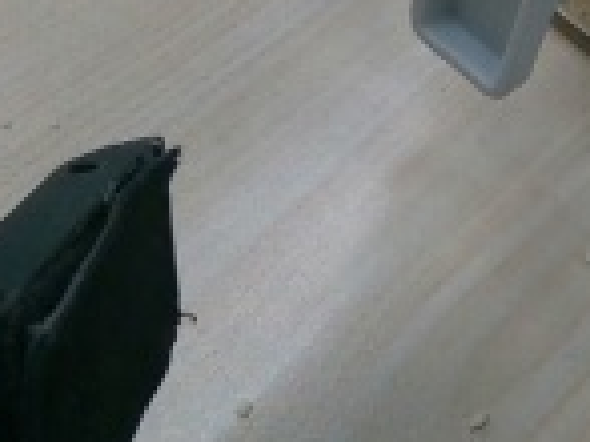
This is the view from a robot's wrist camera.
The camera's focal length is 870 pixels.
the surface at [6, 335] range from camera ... 6.8 cm
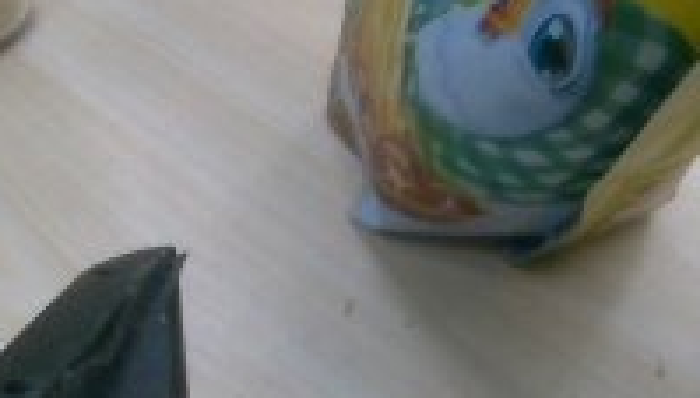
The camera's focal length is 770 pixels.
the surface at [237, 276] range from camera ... 17.6 cm
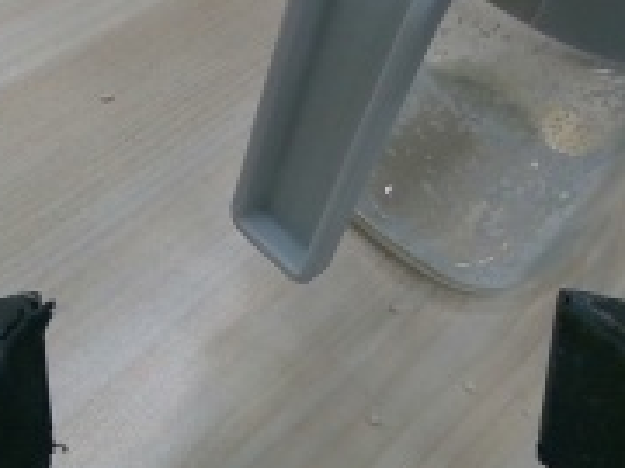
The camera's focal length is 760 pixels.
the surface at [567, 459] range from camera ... 9.5 cm
